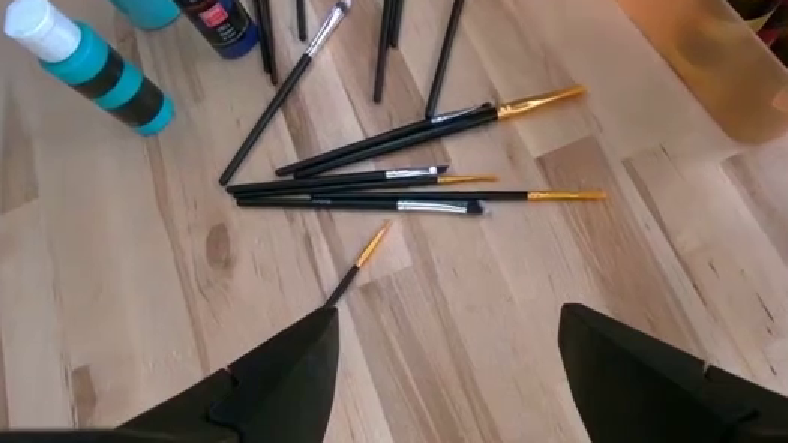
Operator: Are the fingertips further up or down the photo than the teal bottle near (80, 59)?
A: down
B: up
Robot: A
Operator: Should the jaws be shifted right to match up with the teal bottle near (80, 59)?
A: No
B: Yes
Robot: A
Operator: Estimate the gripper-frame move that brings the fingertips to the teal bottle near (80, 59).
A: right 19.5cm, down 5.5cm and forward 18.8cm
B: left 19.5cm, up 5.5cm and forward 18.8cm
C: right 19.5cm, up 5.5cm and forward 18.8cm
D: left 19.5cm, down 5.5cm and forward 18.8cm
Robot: B
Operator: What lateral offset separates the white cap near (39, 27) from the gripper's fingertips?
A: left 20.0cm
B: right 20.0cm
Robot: A
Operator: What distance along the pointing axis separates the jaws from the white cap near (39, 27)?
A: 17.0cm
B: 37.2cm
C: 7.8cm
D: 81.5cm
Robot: A
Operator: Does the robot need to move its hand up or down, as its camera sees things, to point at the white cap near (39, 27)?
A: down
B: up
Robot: B
